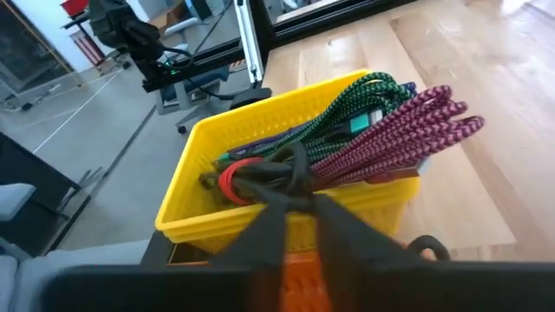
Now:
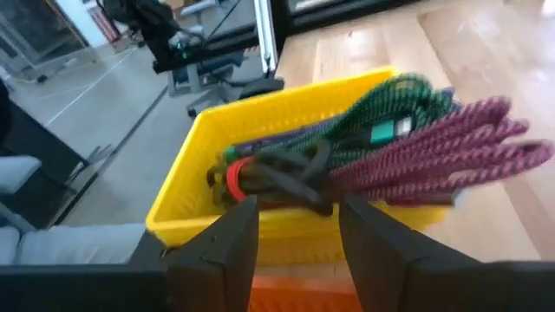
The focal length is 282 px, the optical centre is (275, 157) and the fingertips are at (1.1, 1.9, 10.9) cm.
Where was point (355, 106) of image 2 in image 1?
[334, 104]
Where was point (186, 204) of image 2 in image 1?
[189, 206]
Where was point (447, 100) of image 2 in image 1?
[409, 91]
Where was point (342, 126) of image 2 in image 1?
[325, 123]
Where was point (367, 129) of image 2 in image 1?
[345, 123]
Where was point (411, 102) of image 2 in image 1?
[379, 96]
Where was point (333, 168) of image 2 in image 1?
[317, 161]
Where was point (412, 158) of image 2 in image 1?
[381, 141]
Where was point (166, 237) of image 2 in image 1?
[174, 234]
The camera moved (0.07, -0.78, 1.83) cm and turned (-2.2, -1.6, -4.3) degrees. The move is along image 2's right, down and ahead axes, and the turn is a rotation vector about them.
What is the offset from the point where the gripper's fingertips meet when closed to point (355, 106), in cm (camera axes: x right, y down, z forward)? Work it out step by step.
In image 1: (334, 104)
Lens distortion: small
With the camera's turn undone = (334, 104) rotated by (2.2, 1.6, 4.3) degrees = (347, 97)
Shift in y = 97 - 106 = -9 px, too small to triangulate
Depth by eye ≈ 12.7 cm
Right of the camera = (x - centre x) · depth / focal length = (355 - 275) · 12.7 / 282 = 3.6 cm
Down from the camera = (y - centre y) · depth / focal length = (106 - 157) · 12.7 / 282 = -2.3 cm
Offset = (right, down, depth) - fingertips = (3.6, -2.3, 12.7) - (1.1, 1.9, 10.9) = (2.5, -4.2, 1.8) cm
If I closed now, would that point be between the fingertips? no
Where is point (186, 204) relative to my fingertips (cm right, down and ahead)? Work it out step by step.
In image 1: (189, 206)
Lens distortion: small
With the camera's turn undone = (189, 206) rotated by (2.2, 1.6, 4.3) degrees = (195, 188)
Shift in y = 188 - 204 = -16 px
Pixels from centre = 188 - 157 = 31 px
Depth = (focal length · move down - pixels from centre · move ahead) / shift = (282 · (-0.78) - 31 · 1.83) / (-16) = (-219.96 - 56.73) / (-16) = -276.69 / (-16) = 17.3 cm
Right of the camera = (x - centre x) · depth / focal length = (186 - 275) · 17.3 / 282 = -5.5 cm
Down from the camera = (y - centre y) · depth / focal length = (204 - 157) · 17.3 / 282 = 2.9 cm
Offset = (right, down, depth) - fingertips = (-5.5, 2.9, 17.3) - (1.1, 1.9, 10.9) = (-6.6, 1.0, 6.4) cm
If I closed now, would that point be between the fingertips? no
